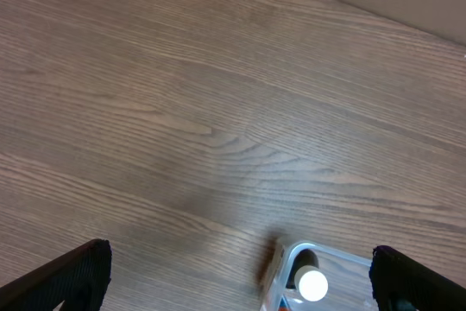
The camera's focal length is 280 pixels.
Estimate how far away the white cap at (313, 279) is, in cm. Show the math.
Physical span ≈ 2.9 cm
Endpoints: (300, 293), (321, 272)
Span in the image = sqrt((321 - 300)^2 + (293 - 272)^2) = 30 px
Depth = focal length * physical span / span in the image = 280 * 2.9 / 30 = 27.1 cm
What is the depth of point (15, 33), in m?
0.39
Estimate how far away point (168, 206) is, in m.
0.39
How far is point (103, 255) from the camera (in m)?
0.09
